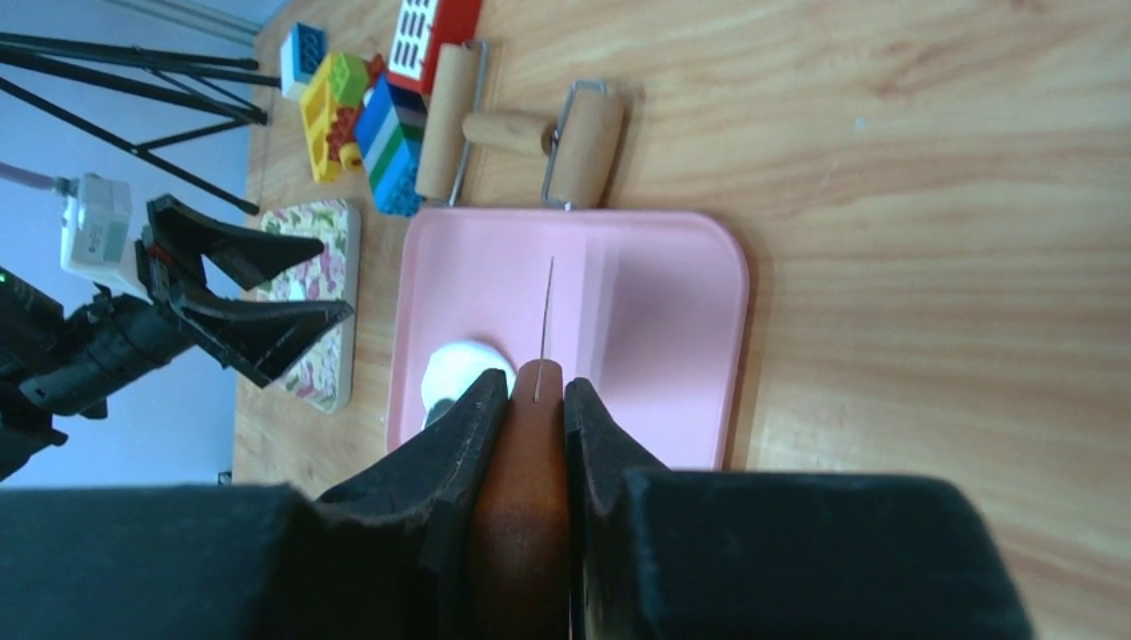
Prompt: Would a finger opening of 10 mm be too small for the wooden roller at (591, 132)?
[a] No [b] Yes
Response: [b]

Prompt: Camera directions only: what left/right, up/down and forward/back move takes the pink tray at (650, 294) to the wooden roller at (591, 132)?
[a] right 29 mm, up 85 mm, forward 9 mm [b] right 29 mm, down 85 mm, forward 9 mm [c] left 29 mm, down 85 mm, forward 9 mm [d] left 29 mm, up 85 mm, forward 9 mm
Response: [d]

